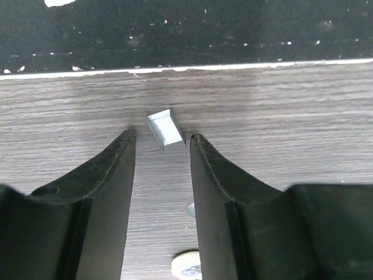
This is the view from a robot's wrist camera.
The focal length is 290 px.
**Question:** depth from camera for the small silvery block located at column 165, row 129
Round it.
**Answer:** ~0.15 m

